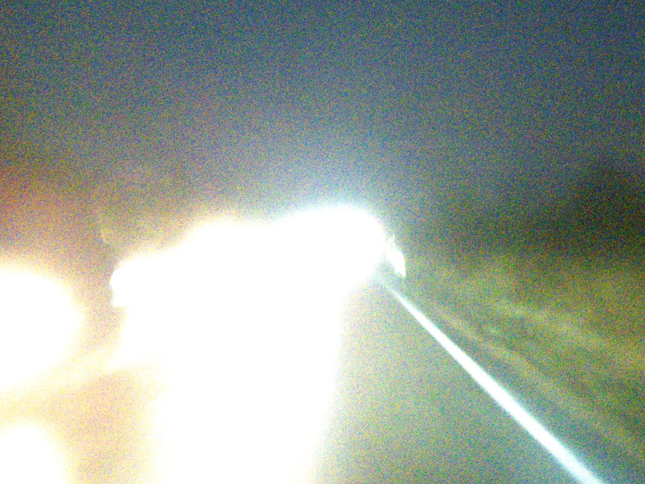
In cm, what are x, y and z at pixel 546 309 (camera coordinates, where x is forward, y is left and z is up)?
(1745, -530, -152)

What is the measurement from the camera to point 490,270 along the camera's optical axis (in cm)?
2677

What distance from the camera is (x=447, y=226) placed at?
40019mm

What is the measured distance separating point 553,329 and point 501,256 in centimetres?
1116

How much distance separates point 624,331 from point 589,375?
508 centimetres

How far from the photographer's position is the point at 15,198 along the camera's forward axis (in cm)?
2165

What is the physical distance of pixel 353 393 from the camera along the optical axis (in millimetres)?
7573

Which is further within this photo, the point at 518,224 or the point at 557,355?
the point at 518,224

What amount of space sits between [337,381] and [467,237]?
3009cm

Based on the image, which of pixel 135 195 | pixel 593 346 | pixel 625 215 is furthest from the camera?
pixel 135 195

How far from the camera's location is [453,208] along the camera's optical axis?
37178mm

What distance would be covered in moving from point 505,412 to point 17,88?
19191 mm

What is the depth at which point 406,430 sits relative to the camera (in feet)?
20.1

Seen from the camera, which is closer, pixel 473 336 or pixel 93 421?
pixel 93 421

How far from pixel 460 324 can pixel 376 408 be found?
760cm

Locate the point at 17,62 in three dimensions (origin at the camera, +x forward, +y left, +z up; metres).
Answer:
(21.44, 8.50, 4.77)

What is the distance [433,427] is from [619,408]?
2.42 metres

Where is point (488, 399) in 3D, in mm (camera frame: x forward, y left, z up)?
(7220, -1611, -1456)

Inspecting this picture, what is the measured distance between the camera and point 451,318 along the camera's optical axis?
50.5 feet

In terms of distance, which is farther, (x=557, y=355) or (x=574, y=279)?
(x=574, y=279)

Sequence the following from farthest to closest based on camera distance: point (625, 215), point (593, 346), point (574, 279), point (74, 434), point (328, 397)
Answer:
point (574, 279), point (625, 215), point (593, 346), point (328, 397), point (74, 434)

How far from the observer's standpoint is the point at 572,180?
19.4m

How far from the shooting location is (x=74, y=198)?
26358 millimetres
